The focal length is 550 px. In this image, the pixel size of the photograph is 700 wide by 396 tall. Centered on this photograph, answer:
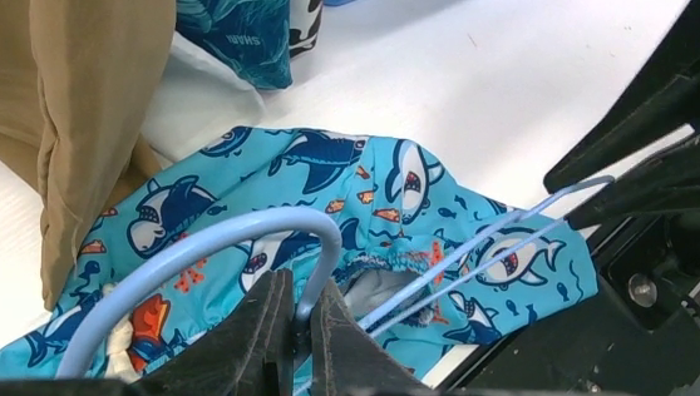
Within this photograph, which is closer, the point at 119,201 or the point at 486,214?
the point at 119,201

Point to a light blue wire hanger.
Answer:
(197, 246)

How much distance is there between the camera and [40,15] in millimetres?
142

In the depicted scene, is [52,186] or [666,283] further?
[666,283]

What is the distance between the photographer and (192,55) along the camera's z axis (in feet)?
1.083

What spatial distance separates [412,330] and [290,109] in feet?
0.673

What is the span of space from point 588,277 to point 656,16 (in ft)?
1.150

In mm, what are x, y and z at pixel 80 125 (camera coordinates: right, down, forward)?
(-89, -24, 175)

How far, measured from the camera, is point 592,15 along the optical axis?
607mm

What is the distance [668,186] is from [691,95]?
0.041 m

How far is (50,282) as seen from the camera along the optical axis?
29.7cm

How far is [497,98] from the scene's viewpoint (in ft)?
1.739

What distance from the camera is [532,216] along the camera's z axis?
1.558ft

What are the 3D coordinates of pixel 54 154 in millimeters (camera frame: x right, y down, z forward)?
(-110, -16, 197)

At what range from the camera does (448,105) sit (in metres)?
0.510

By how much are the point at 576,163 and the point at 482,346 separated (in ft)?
0.738

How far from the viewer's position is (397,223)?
1.336ft

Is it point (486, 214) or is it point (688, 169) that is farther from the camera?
point (486, 214)
